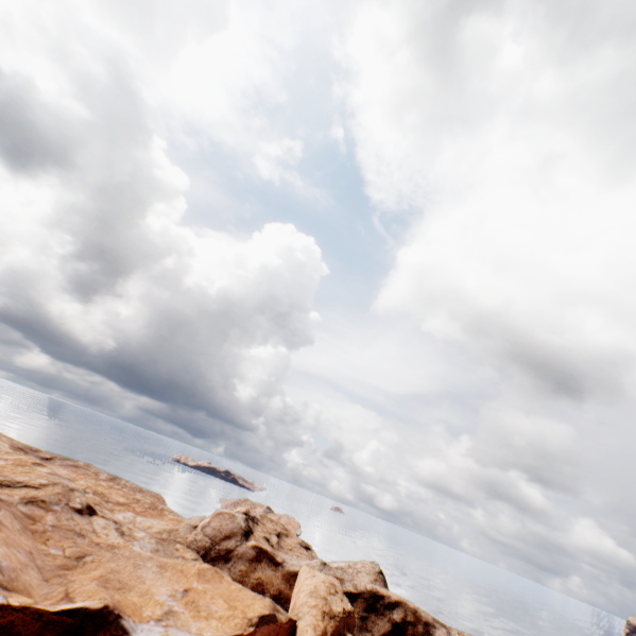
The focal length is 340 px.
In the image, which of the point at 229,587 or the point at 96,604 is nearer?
the point at 96,604

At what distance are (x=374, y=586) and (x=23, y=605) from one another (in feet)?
113

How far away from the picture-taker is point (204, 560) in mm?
38047

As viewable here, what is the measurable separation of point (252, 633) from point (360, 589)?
66.7 feet

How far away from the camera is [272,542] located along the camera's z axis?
45558 millimetres

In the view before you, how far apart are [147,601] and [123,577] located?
10.1 ft

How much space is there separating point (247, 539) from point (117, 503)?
18.2 m

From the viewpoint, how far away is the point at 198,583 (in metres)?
24.5

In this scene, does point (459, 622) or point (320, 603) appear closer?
point (320, 603)

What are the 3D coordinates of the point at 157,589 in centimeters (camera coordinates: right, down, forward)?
(-1066, 1806, 2226)

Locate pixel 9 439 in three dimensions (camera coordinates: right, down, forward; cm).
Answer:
(-4029, 1588, 4372)

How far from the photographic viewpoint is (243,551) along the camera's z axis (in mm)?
38593

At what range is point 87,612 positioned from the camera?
52.2 ft

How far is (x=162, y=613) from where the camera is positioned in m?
19.9

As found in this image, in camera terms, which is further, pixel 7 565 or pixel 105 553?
pixel 105 553

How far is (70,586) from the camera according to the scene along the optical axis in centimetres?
1771

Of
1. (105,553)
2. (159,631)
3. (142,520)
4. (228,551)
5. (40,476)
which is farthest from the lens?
(142,520)

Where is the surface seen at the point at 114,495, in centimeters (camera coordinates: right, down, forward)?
(-2753, 2401, 4531)

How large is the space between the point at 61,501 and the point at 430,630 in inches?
1458

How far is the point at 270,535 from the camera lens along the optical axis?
46494mm

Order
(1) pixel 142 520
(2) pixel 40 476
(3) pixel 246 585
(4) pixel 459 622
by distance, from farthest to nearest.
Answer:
(4) pixel 459 622 → (1) pixel 142 520 → (3) pixel 246 585 → (2) pixel 40 476

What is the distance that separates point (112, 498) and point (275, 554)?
2306 cm

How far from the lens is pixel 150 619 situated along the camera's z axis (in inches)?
729
